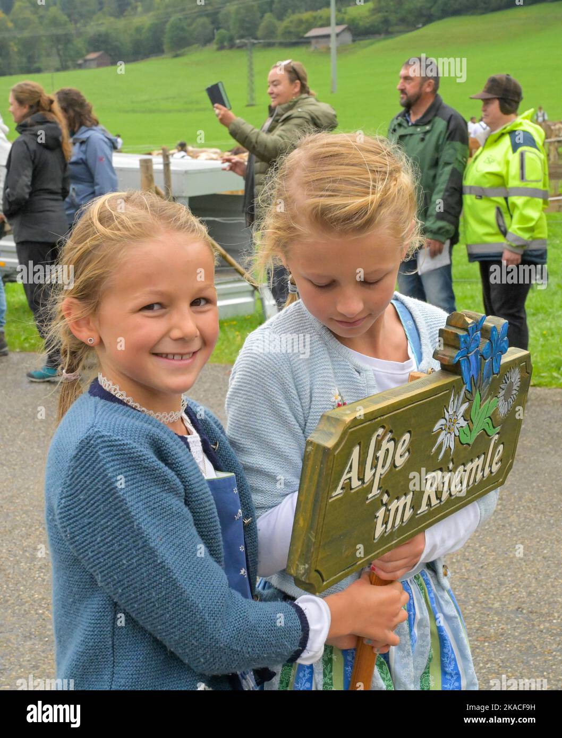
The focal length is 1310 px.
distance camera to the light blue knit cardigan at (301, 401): 1.67 metres
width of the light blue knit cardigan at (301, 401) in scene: 0.33 metres
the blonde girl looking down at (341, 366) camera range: 1.70 metres
